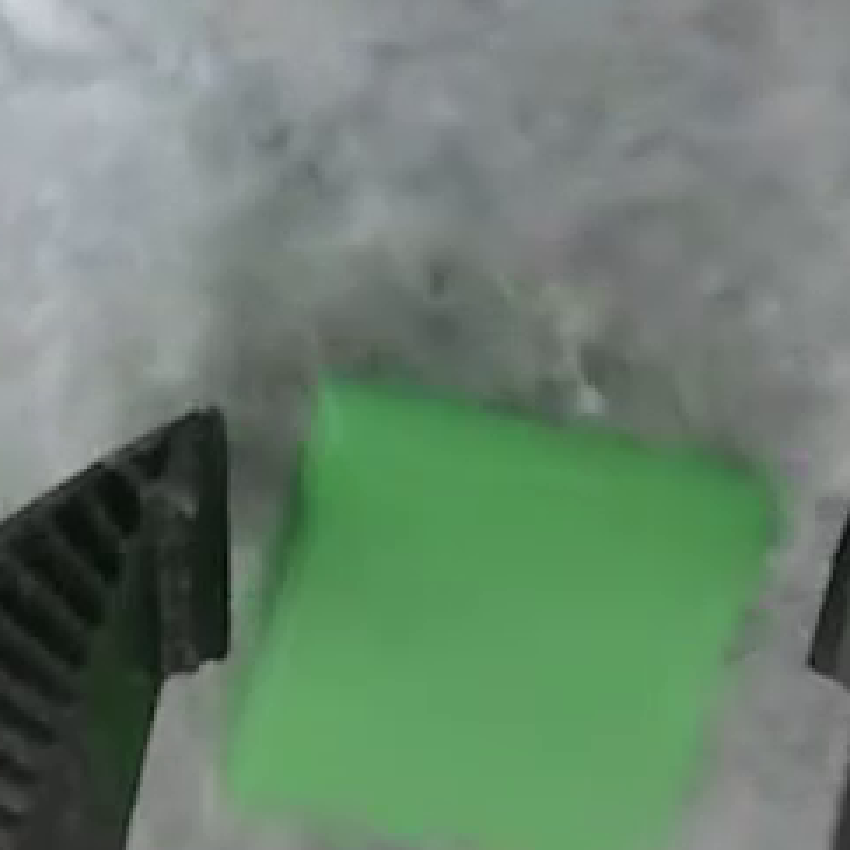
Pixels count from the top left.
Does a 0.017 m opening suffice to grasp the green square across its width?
no
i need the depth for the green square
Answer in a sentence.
Looking through the camera, the green square is about 0.118 m away.
